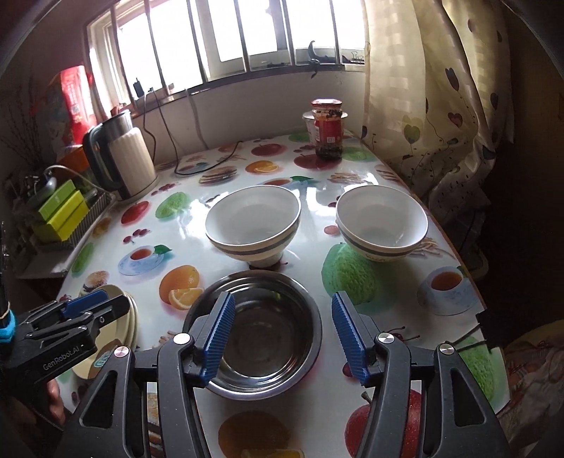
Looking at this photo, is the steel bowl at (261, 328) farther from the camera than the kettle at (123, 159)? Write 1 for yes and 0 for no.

0

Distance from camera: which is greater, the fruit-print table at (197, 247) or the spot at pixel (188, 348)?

fruit-print table at (197, 247)

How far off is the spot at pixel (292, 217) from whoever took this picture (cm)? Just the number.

24.4

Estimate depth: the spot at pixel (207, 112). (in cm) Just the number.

57.7

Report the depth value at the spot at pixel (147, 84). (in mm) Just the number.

495

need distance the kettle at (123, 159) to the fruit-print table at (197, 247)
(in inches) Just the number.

13.7

